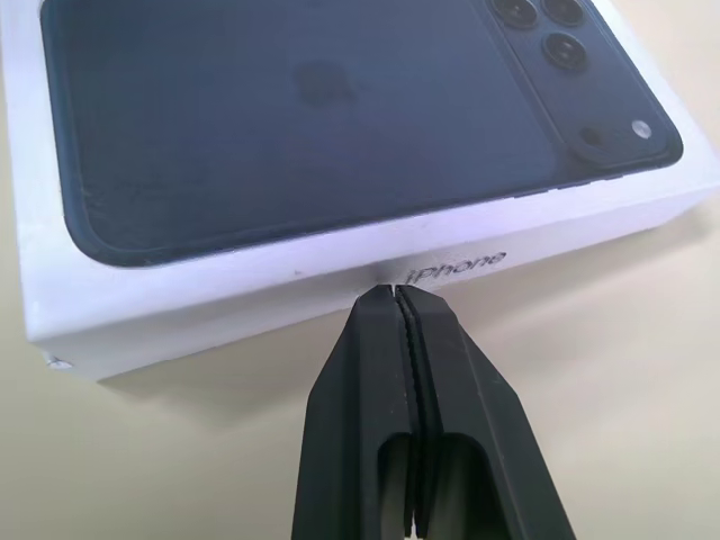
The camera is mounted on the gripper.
Input: Which has the lower depth value, the surface at 381,84 or the surface at 635,264?
(A) the surface at 381,84
(B) the surface at 635,264
Output: (A)
Input: Of the surface at 74,206 and the surface at 578,266, which one is farther from the camera?
(A) the surface at 74,206
(B) the surface at 578,266
Output: (B)
Input: What distance is there between the surface at 212,279 and the surface at 578,266?
(A) 34.7 centimetres
(B) 11.3 centimetres
(C) 61.0 centimetres
(D) 19.8 centimetres
Output: (B)
Input: 7 centimetres: is the surface at 316,284 farther than that from the camera?
(A) No
(B) Yes
Output: (B)
